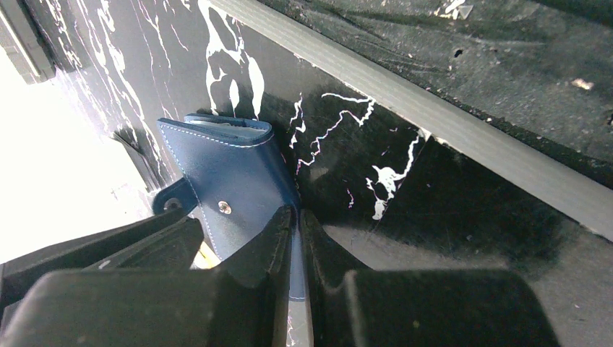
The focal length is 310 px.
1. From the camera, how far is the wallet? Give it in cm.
15.1 cm
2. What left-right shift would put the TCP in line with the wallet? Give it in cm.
Left: 2.9 cm
